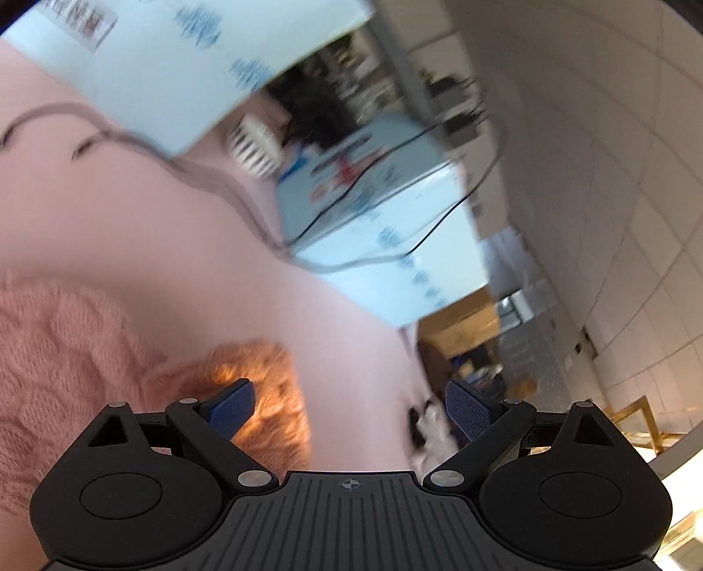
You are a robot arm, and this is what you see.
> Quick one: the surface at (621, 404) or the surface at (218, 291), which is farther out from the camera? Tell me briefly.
The surface at (621, 404) sits farther back.
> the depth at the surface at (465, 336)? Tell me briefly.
Around 1.119 metres.
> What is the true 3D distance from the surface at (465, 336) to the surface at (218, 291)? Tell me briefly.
Close to 0.985 metres.
